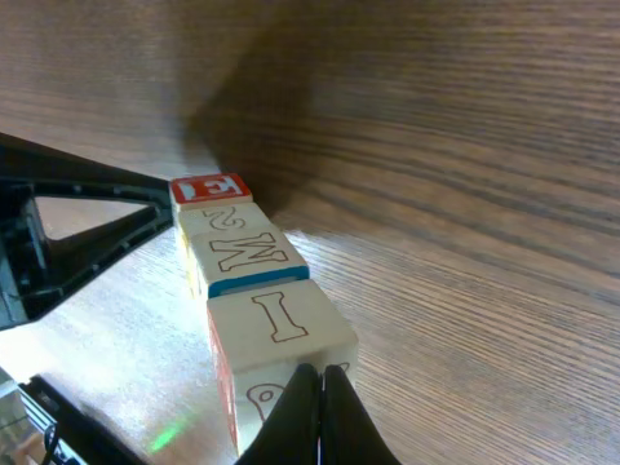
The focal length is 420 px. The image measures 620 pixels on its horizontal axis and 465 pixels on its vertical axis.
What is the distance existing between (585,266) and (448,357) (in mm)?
61

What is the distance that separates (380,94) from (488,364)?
10.4cm

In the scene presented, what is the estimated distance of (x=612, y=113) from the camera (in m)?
0.106

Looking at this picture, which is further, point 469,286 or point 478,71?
point 469,286

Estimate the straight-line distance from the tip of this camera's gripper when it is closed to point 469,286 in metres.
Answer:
0.076

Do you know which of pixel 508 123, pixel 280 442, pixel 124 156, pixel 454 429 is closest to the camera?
pixel 280 442

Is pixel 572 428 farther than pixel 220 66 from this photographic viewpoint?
No

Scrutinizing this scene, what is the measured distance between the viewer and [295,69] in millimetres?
157

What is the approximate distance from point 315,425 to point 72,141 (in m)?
0.267

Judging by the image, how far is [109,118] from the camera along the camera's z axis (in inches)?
9.41

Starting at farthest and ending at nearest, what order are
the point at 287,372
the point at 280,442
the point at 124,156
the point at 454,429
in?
the point at 124,156, the point at 454,429, the point at 287,372, the point at 280,442

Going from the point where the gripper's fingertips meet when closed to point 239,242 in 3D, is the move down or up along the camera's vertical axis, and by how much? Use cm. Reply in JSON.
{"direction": "up", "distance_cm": 3.1}

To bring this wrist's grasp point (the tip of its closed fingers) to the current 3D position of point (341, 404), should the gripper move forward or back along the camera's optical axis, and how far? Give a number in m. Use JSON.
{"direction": "back", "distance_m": 0.023}

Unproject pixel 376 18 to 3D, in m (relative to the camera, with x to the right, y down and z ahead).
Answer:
(0.021, -0.069, 0.133)

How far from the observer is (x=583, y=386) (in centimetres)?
13.4

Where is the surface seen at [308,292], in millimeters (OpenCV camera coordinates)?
(0, 17, 117)

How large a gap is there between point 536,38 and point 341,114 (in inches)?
2.58

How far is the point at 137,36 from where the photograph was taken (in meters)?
0.202

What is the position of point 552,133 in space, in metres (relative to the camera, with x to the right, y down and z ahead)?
(0.068, -0.028, 0.116)

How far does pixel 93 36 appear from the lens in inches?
8.75

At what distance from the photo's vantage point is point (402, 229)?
0.154 metres

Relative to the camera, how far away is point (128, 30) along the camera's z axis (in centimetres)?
20.4

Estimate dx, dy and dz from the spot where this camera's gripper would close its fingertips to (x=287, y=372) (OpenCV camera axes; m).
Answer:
(-0.006, -0.003, 0.001)

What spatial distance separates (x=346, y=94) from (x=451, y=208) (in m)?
0.054

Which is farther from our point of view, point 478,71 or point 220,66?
point 220,66

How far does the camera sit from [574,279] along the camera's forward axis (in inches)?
4.93
